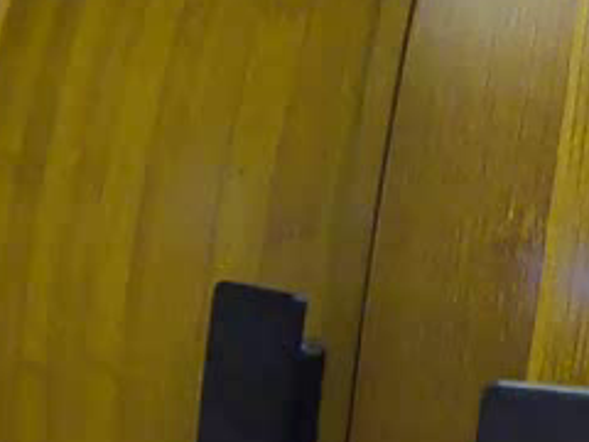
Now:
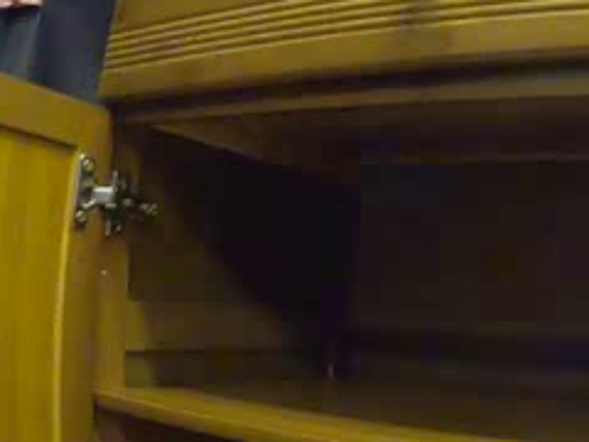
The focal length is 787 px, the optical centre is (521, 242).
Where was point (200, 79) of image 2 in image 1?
out of view
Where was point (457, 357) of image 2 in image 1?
hidden
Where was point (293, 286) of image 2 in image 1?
hidden
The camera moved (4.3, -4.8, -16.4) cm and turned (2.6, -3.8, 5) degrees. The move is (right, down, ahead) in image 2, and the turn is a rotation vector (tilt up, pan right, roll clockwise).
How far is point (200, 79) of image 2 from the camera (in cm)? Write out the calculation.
Match in image 1: out of view, so can't triangulate
Depth by eye: about 46.2 cm
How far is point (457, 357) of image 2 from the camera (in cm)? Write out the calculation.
Match in image 1: hidden, so can't triangulate
Depth by eye: about 70.8 cm
